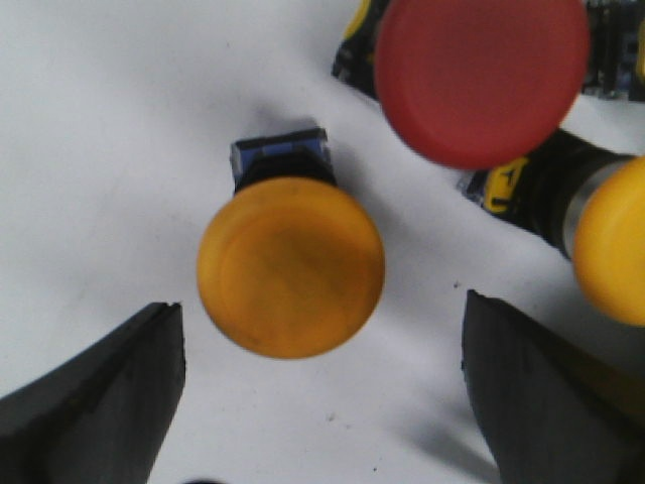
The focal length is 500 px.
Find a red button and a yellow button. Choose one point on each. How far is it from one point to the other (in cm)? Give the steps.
Red button: at (483, 76), depth ≈ 8.9 cm
Yellow button: at (290, 266), depth ≈ 9.7 cm
Offset in the image plane ≈ 4.9 cm
Depth offset = 9.7 − 8.9 = 0.8 cm
Distance = √(offset in the image plane² + depth offset²) = √(4.9² + 0.8²) = 5.0 cm
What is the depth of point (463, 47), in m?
0.09
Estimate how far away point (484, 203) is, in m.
0.15
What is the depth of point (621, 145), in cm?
17.5
